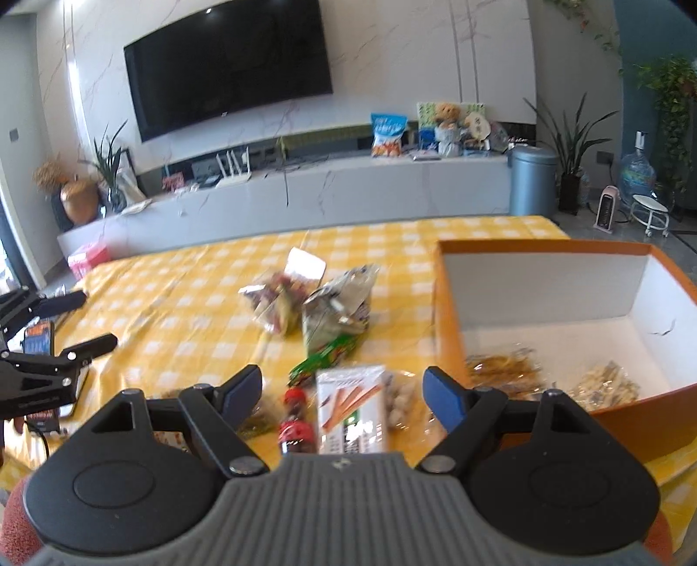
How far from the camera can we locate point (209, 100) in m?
1.474

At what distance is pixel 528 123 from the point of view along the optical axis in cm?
149.4

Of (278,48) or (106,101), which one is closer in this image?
(278,48)

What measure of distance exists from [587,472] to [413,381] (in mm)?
282

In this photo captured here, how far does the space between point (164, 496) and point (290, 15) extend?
1854 millimetres

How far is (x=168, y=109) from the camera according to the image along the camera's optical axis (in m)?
1.485

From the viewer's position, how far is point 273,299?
379 mm

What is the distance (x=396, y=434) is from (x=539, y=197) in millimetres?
1498

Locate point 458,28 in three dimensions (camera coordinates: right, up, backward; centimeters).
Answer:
(61.7, 142.6, -123.5)

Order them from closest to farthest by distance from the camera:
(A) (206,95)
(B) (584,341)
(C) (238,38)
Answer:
(B) (584,341), (C) (238,38), (A) (206,95)

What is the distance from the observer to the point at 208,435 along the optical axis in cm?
6.4

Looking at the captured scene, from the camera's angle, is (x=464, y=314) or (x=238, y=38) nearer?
(x=464, y=314)

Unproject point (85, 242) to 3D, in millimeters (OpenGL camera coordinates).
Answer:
(-1890, 381, -1828)

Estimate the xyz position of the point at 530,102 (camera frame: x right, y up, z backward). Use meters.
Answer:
(1.080, 1.105, -1.417)

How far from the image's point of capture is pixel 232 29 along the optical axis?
122.6 cm

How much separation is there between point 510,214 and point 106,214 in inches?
99.87

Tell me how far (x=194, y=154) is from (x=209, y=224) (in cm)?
49.9

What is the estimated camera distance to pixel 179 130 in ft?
5.410

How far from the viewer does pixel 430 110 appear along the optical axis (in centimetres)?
151.9

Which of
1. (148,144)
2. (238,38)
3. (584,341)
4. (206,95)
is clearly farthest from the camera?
(148,144)

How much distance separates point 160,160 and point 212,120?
18.33 inches

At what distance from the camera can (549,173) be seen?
123.9cm

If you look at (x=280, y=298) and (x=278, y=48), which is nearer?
(x=280, y=298)
